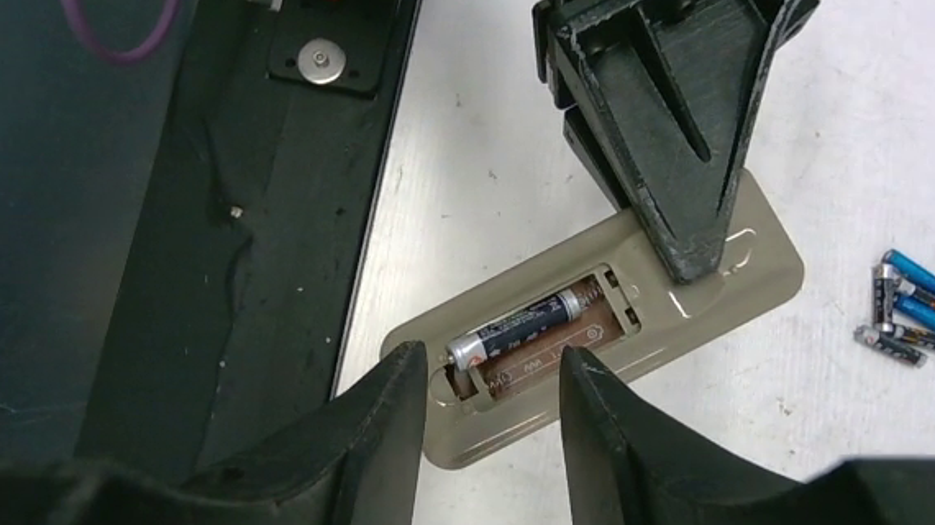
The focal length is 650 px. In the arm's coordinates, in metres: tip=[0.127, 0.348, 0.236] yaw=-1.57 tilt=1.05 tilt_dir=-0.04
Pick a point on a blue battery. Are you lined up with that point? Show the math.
Blue battery: pixel (909, 268)
Going straight down, the gripper lands at: (482, 372)
Error right in the image: about 0.270 m
Error up in the image: about 0.072 m
Image right, in the arm's axes = (cos(yaw), sin(yaw)) = (cos(-1.57), sin(-1.57)) = (0.001, -1.000)
Image up, in the arm's axes = (-sin(yaw), cos(yaw)) = (1.000, 0.001)
Move = error right * image right + error up * image up = 0.270 * (0.001, -1.000) + 0.072 * (1.000, 0.001) = (0.072, -0.270) m
New position = tip + move = (0.127, 0.348) + (0.072, -0.270) = (0.199, 0.078) m
Distance to move = sqrt(0.072^2 + (-0.270)^2) = 0.279 m
Lined up (within 0.02 m)? 0.279 >= 0.02, so no
